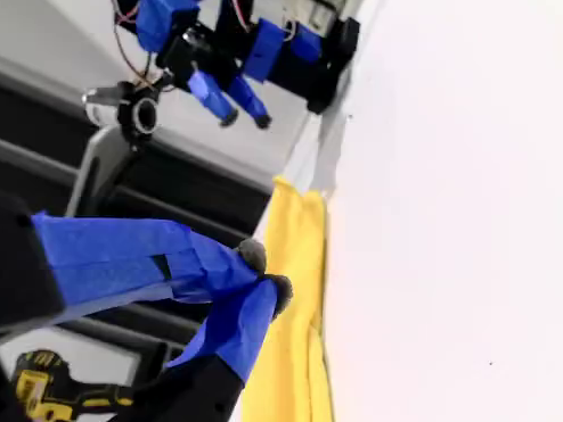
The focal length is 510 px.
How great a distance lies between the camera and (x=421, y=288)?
229 mm

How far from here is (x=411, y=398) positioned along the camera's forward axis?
203mm

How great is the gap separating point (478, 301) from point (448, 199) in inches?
2.60

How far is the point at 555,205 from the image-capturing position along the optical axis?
6.57 inches

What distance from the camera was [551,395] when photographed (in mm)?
138

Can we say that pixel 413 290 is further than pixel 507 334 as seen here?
Yes

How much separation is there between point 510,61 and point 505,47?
0.01 meters

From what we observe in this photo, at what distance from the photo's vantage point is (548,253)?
0.529 feet

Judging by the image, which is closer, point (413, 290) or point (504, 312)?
point (504, 312)

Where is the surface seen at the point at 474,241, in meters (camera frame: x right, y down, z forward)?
(0.078, 0.012, 0.203)

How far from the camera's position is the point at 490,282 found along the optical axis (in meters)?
0.18

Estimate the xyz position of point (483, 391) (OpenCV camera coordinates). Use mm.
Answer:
(67, 60, 165)

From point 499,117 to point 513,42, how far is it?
4.2cm

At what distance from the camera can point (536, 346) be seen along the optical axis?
151 mm

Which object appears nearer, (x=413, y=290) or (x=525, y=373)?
(x=525, y=373)

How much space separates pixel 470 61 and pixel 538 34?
0.197ft

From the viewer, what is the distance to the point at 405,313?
0.769ft

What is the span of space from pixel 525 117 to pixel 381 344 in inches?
4.76

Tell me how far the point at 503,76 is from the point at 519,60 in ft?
0.03

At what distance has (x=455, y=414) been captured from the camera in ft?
0.57

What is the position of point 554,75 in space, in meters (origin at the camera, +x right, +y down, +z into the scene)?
(0.106, -0.053, 0.197)
